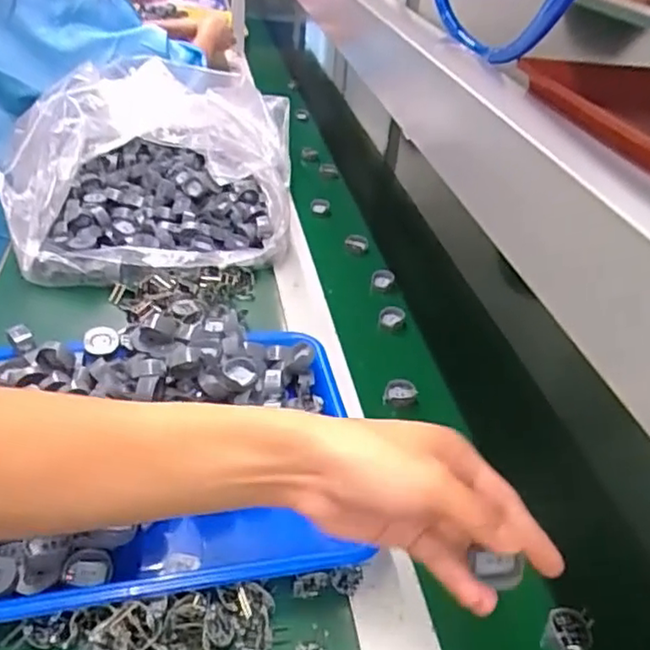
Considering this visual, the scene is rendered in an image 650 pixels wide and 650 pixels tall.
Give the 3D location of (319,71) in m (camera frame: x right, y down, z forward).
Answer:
(-0.018, -0.789, 1.946)

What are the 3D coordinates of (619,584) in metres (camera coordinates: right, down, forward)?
(0.496, 0.437, 1.055)

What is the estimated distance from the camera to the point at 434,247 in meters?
1.633

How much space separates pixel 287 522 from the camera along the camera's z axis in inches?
18.34

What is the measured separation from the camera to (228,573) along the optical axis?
0.397m

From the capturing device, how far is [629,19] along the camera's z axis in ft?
2.261

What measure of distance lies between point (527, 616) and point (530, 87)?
1.125 ft

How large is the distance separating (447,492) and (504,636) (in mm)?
174

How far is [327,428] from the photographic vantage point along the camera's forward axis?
0.339 metres

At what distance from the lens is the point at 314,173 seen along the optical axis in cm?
99.8

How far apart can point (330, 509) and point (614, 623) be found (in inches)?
36.03

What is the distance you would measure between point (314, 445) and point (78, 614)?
182mm

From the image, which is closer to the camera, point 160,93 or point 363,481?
point 363,481

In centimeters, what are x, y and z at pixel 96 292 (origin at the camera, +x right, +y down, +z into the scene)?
(-23.9, -3.5, 67.4)

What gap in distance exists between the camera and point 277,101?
101.4cm

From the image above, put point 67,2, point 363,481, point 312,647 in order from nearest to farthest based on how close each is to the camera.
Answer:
point 363,481 → point 312,647 → point 67,2

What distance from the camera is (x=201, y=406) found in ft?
1.147

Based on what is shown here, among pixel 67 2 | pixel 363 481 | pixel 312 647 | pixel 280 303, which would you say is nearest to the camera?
pixel 363 481

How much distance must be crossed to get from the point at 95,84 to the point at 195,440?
64.5cm

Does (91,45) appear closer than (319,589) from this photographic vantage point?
No

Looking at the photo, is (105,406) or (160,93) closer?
(105,406)

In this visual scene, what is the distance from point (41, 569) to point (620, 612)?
0.964 meters

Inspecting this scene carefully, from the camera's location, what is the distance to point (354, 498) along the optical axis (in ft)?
1.089
